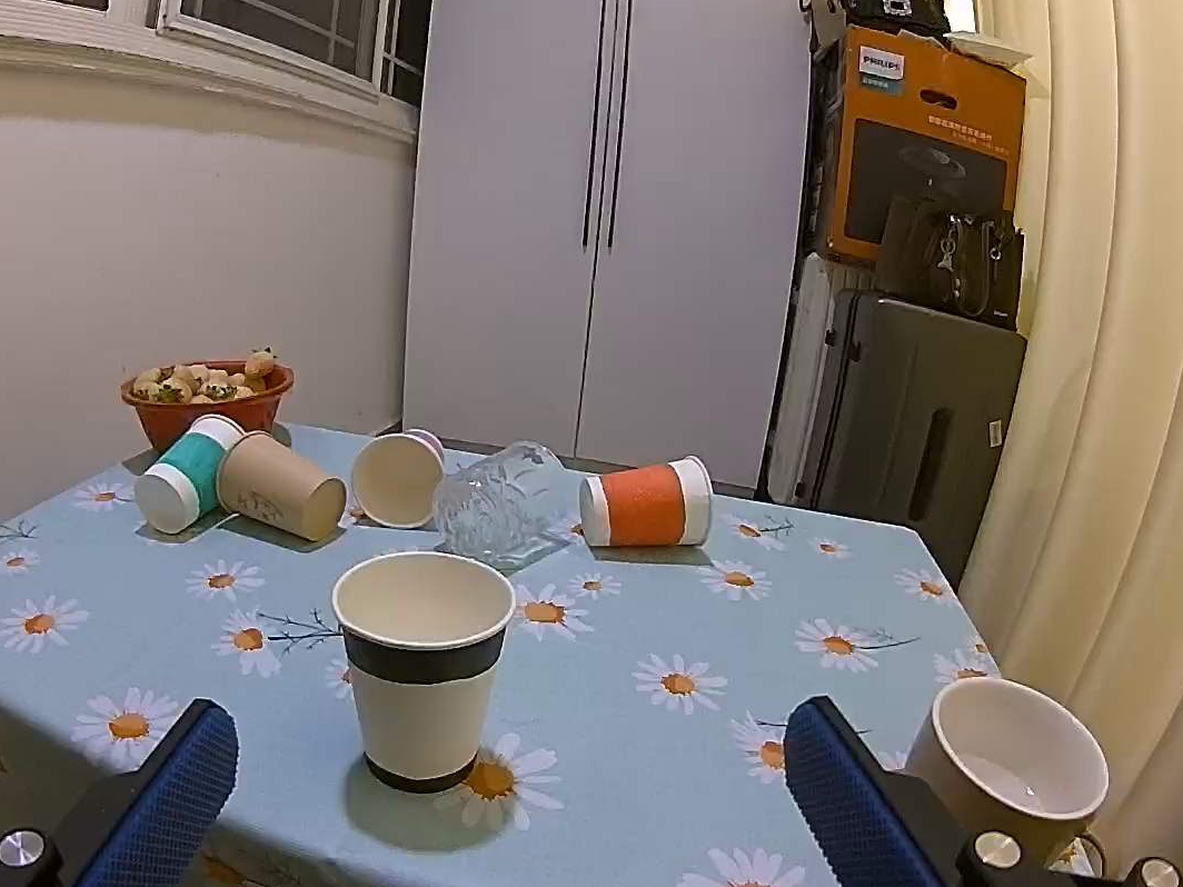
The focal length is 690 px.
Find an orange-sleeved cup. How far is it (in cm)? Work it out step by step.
Position in the image: (658, 506)
Opposite edges: (581, 504), (711, 500)
Size in the image = sqrt((711 - 581)^2 + (504 - 500)^2) = 130 px
Real size: about 10.0 cm
Depth = focal length * real size / size in the image = 690 * 10.0 / 130 = 53.1 cm
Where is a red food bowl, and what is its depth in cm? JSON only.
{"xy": [165, 420], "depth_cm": 59.0}
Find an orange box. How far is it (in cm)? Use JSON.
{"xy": [917, 119], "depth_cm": 105.3}
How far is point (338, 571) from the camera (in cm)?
46.9
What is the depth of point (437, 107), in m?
1.58
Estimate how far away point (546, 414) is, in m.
1.84
